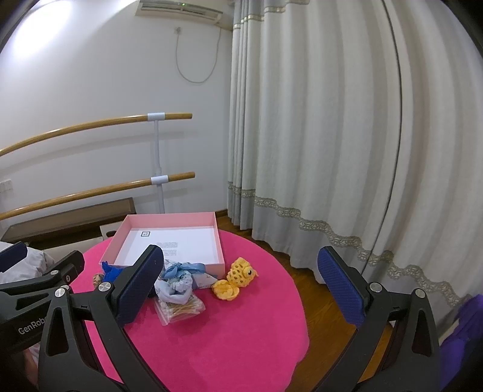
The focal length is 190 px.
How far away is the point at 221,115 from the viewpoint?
1515 millimetres

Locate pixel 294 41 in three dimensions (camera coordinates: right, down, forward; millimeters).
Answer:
(328, -876, 738)

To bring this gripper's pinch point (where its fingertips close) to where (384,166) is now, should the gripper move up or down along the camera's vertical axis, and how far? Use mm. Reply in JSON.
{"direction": "up", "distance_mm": 177}

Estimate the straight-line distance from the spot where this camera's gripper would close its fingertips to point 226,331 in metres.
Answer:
0.196

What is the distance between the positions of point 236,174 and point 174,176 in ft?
1.616

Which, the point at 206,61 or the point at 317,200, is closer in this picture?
the point at 317,200

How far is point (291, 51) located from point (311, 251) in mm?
1213

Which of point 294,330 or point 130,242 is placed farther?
point 130,242

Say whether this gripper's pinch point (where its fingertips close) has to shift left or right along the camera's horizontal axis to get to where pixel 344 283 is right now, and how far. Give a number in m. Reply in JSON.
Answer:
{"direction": "right", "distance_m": 0.049}

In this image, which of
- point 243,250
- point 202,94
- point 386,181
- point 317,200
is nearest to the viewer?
point 243,250

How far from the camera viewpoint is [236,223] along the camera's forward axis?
1.700m

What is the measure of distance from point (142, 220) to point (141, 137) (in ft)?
3.320

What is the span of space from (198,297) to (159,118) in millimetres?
1172

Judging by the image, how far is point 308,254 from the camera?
1.110 metres

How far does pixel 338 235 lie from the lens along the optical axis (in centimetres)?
87.7

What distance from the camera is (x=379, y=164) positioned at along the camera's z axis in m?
0.673

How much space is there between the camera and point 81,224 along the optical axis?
1.007 meters

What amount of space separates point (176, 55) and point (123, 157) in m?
0.907

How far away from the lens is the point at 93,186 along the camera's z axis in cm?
114.7

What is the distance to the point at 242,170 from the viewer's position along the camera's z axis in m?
1.418

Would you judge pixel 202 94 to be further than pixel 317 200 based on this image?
Yes

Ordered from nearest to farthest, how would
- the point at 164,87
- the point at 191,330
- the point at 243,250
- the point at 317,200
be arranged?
the point at 191,330 → the point at 243,250 → the point at 317,200 → the point at 164,87

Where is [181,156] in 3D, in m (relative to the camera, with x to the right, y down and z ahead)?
(-0.460, -0.344, 1.484)

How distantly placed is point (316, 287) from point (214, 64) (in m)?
1.863

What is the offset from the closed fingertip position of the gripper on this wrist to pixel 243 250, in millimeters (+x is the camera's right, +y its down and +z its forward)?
(14, 88, 303)

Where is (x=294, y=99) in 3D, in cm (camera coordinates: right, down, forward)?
(31.7, -54.3, 89.5)

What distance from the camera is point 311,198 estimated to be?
3.205 feet
